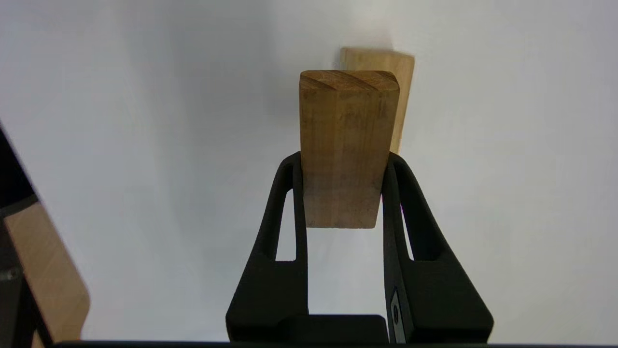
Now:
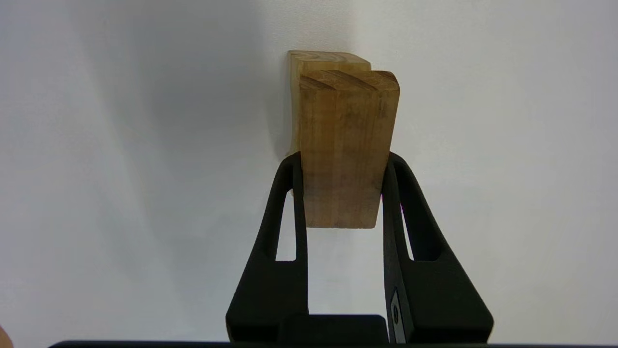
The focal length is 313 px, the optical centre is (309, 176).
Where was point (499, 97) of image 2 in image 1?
[525, 95]
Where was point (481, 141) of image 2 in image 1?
[507, 137]
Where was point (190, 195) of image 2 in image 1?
[243, 176]
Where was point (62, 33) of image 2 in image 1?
[154, 36]
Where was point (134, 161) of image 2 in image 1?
[200, 144]
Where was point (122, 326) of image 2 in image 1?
[175, 294]
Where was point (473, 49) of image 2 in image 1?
[500, 51]
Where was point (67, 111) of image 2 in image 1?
[151, 100]
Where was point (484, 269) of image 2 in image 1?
[509, 263]
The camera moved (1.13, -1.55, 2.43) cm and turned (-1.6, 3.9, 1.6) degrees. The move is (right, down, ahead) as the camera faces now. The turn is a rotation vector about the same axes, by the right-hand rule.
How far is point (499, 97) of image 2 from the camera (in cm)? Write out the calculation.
In image 1: (525, 95)
Lens distortion: small
Without the rotation = (525, 95) rotated by (1.6, -3.9, -1.6) degrees = (494, 84)
Shift in y = 84 - 97 = -13 px
Pixels from centre = 84 - 176 = -92 px
Depth = (focal length * move down - pixels from centre * move ahead) / shift = (313 * (-1.55) - (-92) * 2.43) / (-13) = (-485.15 - (-223.56)) / (-13) = -261.59 / (-13) = 20.1 cm
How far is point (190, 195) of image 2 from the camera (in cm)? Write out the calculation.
In image 1: (243, 176)
Lens distortion: small
Without the rotation = (243, 176) rotated by (1.6, -3.9, -1.6) degrees = (220, 169)
Shift in x = 220 - 190 = 30 px
Pixels from centre = 220 - 309 = -89 px
Depth = (focal length * move right - pixels from centre * move ahead) / shift = (313 * 1.13 - (-89) * 2.43) / 30 = (353.69 - (-216.27)) / 30 = 569.96 / 30 = 19.0 cm
